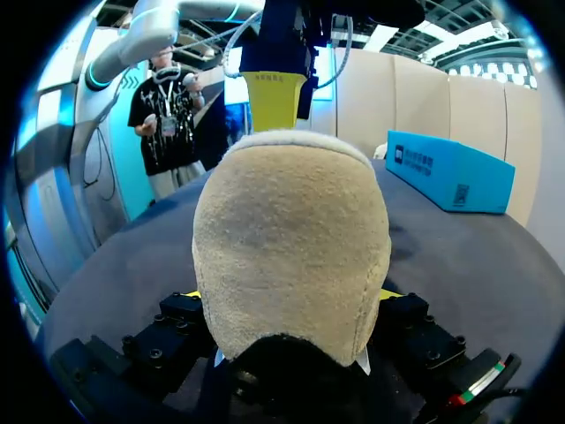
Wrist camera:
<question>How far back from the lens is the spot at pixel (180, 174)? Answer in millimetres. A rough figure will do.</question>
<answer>937</answer>
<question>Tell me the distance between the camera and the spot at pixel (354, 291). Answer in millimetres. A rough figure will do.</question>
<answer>54</answer>
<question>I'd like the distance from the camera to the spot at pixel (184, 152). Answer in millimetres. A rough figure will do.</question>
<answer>898</answer>
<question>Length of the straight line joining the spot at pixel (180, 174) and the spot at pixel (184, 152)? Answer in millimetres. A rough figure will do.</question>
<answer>134</answer>
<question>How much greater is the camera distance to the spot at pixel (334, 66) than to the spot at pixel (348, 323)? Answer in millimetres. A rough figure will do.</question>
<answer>1316</answer>
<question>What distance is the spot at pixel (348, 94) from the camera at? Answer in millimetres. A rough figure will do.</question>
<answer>1538</answer>
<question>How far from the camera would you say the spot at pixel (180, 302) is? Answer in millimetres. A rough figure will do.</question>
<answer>68</answer>
